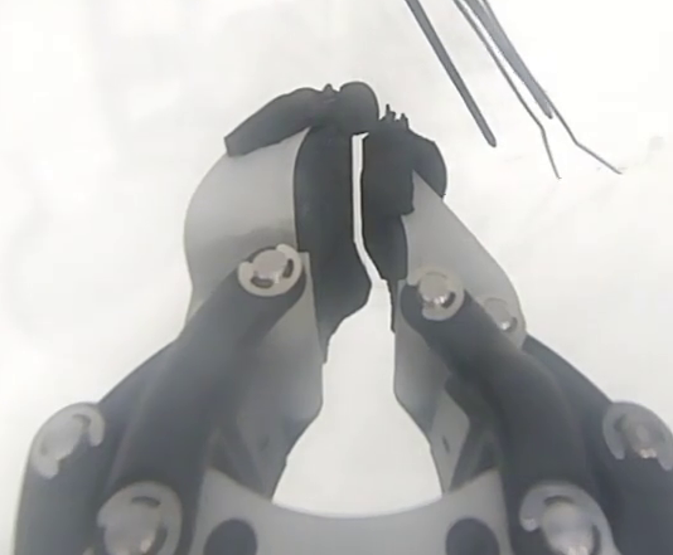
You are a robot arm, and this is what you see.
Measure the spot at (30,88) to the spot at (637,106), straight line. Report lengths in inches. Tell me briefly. distance from the spot at (30,88) to the spot at (637,106) is roughly 8.5 in
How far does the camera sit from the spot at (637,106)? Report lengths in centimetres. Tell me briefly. The spot at (637,106) sits 20.4 cm from the camera.
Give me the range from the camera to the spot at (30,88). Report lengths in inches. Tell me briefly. The range from the camera to the spot at (30,88) is 6.6 in.
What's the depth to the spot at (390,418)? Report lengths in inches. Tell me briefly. The camera sees the spot at (390,418) at a depth of 11.9 in.
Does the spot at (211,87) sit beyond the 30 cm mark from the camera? Nope.
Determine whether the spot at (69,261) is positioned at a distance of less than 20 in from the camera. Yep.
